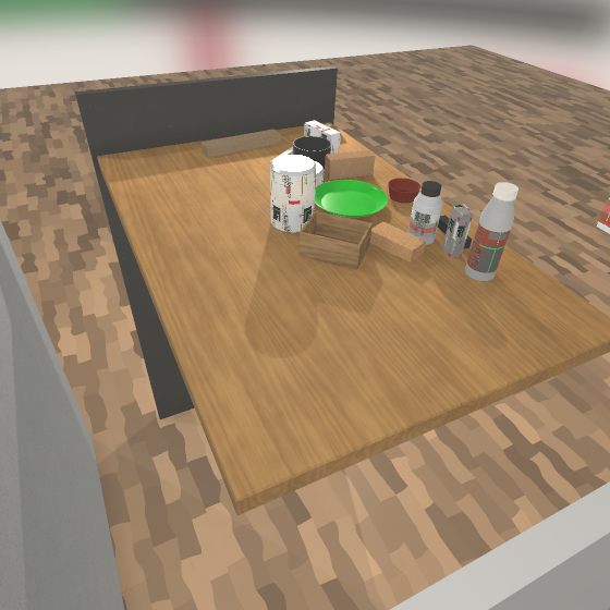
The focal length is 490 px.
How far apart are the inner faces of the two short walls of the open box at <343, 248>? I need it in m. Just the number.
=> 0.089
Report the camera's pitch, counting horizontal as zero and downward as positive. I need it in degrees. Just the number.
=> 40
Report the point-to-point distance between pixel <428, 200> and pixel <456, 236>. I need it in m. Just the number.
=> 0.071
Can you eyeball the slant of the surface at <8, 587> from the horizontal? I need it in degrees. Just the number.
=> 90
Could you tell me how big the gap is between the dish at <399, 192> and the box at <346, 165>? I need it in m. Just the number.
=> 0.073
